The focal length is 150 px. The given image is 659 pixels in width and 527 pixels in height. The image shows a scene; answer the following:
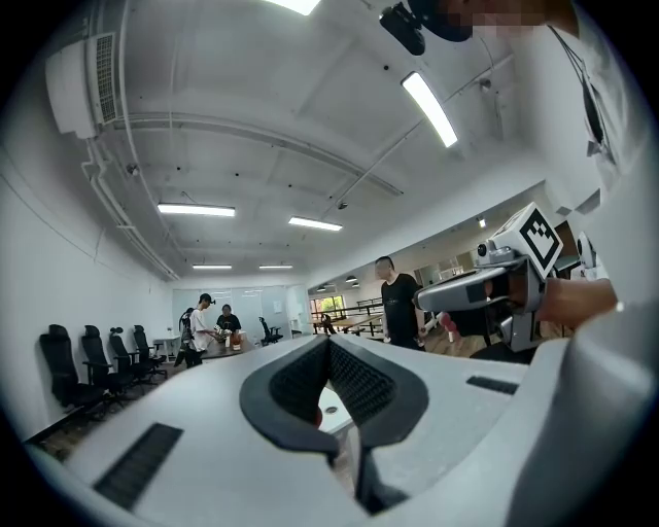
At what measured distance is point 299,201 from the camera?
3.424m

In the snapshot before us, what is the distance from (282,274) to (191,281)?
344.3 centimetres

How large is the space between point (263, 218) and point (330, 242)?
2.499m

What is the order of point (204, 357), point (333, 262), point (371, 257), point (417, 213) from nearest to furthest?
point (204, 357) < point (417, 213) < point (371, 257) < point (333, 262)

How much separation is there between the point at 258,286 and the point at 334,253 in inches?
122.48

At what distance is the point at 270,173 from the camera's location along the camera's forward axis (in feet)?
8.150

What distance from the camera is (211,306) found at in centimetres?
451.1

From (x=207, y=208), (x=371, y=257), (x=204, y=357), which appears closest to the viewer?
(x=204, y=357)

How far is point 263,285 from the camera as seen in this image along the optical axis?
570.1cm

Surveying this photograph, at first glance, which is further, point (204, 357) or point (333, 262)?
point (333, 262)

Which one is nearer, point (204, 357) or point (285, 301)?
point (204, 357)

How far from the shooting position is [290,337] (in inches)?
224.21

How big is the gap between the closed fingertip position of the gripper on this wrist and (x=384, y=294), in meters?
1.658

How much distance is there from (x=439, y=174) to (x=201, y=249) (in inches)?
263.14

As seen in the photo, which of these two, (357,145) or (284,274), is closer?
(357,145)

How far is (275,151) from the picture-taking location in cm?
208.0

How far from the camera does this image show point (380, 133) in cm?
187.5

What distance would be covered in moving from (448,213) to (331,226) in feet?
7.763

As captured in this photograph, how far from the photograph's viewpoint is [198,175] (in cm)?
200.4

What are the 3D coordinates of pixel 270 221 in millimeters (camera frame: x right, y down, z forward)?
(-1586, -1081, 3987)

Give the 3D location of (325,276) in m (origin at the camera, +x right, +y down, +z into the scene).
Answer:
(-0.116, 0.550, 5.758)

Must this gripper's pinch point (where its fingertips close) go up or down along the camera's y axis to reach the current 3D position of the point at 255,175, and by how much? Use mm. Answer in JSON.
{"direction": "up", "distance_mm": 1610}

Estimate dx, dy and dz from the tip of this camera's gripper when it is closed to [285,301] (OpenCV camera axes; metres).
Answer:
(-1.749, 1.539, 5.923)

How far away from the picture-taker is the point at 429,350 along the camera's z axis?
2317mm

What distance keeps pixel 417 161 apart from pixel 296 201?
2.709 metres

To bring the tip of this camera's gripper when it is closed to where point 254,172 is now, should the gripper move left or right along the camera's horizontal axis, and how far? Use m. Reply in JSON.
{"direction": "left", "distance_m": 1.311}

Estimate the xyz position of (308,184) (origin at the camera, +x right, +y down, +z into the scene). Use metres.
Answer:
(-0.420, -1.576, 2.972)
